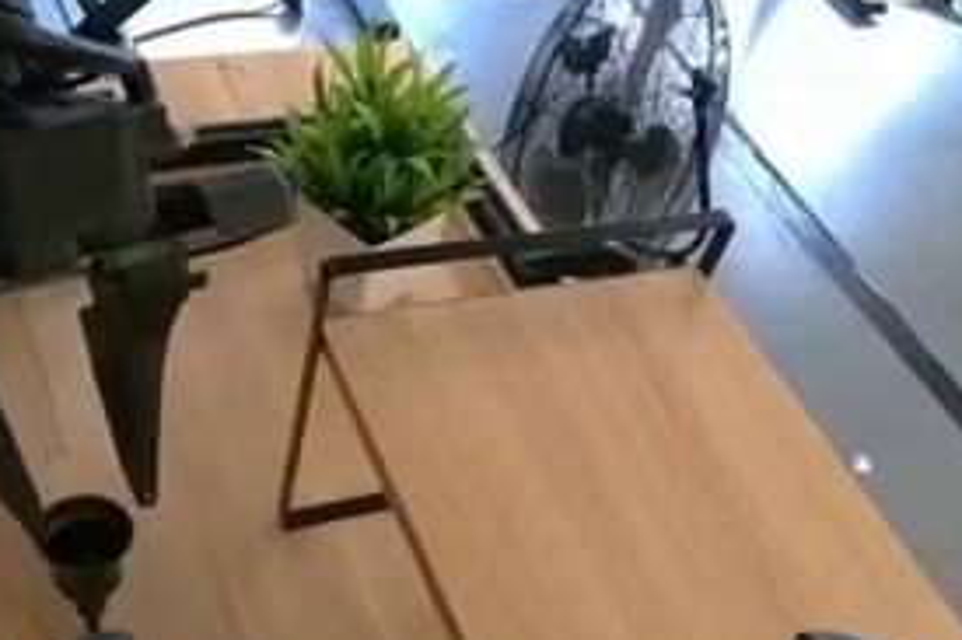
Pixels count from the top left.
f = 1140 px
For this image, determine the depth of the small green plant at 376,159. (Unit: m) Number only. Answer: 0.613
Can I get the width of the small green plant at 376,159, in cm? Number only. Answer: 10.2
